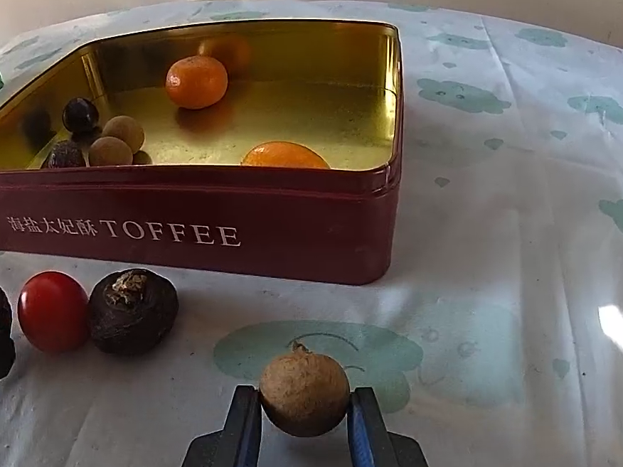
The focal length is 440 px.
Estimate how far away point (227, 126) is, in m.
0.25
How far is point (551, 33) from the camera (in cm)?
38.0
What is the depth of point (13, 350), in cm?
13.7
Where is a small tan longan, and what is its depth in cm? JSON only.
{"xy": [306, 389], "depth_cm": 11.1}
